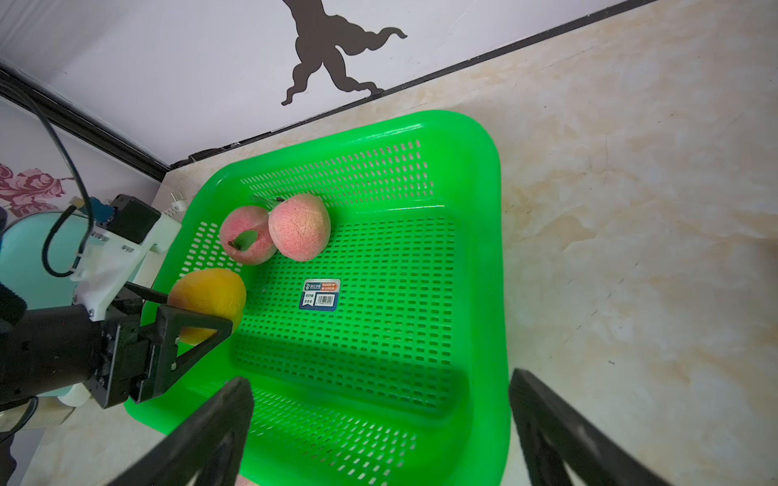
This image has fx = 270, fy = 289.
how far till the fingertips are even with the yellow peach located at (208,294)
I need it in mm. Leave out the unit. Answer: 168
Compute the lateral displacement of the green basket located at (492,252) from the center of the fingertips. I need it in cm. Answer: right: 7
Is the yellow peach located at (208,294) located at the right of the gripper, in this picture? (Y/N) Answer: N
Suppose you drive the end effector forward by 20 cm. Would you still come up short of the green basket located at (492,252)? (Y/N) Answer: N
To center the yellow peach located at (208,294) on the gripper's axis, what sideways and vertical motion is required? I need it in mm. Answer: left: 184; down: 93
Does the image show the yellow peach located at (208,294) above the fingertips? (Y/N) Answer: Y
